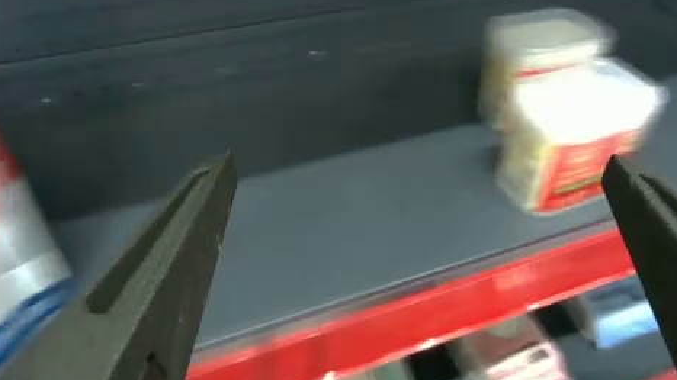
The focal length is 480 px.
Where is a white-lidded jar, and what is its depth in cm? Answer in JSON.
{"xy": [586, 109], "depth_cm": 29.7}
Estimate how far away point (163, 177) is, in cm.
35.8
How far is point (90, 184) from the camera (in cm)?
35.2
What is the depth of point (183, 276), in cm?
9.5
